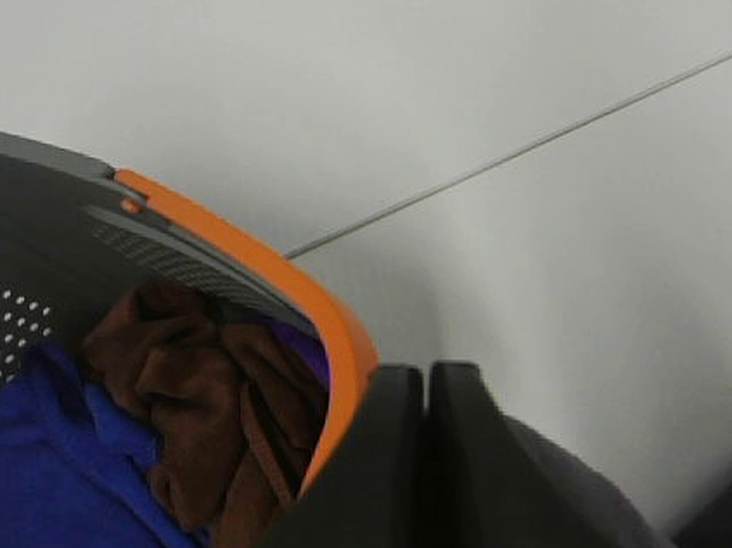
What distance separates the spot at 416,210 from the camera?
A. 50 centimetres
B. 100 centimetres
A
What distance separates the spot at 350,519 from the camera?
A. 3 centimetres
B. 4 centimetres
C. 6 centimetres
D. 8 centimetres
D
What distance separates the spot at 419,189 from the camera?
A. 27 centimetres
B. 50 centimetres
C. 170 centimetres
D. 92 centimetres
B
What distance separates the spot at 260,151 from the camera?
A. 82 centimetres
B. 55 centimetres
B
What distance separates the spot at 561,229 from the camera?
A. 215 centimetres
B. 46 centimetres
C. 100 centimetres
B
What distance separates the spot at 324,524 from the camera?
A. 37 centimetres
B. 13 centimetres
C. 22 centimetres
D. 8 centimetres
D
